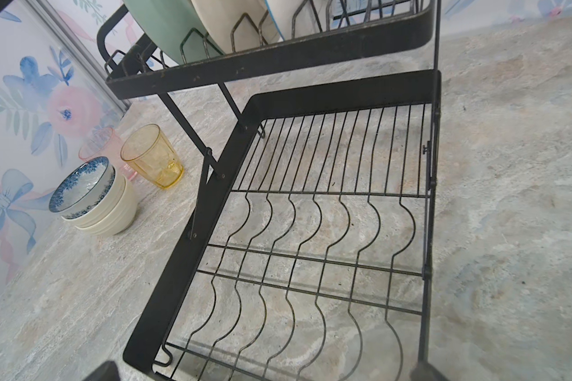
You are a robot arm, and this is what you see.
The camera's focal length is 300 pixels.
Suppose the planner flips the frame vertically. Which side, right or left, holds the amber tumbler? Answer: left
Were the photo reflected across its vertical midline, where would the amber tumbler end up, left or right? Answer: right
